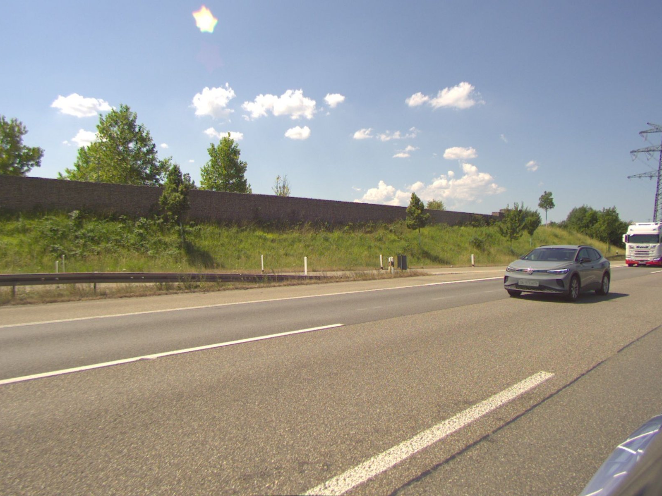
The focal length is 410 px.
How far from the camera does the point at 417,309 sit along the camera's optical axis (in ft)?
32.7

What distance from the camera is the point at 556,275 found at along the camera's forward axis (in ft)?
40.2

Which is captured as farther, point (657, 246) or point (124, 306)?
point (657, 246)

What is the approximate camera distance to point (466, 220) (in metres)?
51.6

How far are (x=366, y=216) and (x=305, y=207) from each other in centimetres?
745

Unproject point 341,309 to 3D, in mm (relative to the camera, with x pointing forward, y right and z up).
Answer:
(9752, 248, -1402)

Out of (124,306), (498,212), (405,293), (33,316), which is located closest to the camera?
(33,316)

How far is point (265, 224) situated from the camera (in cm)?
3258

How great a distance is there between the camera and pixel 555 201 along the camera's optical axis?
67.2 meters

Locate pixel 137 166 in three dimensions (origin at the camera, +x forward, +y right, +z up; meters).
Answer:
(32.10, -15.62, 6.37)

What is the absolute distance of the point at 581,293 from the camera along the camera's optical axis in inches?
493

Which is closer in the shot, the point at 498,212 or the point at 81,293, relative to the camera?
the point at 81,293

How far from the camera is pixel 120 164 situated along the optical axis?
3190cm

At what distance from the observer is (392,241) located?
38.9 meters

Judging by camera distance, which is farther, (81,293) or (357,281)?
(357,281)

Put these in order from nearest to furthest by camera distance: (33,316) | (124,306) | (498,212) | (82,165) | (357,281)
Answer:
(33,316) → (124,306) → (357,281) → (82,165) → (498,212)

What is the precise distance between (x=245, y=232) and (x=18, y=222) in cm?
1422

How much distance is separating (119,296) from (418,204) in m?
32.0

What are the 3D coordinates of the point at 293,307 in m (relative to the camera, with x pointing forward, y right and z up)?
(10.00, -0.92, -1.40)

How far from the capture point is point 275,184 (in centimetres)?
4040

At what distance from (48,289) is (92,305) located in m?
3.79

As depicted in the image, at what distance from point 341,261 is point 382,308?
21048 mm

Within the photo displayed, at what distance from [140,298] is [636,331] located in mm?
11468
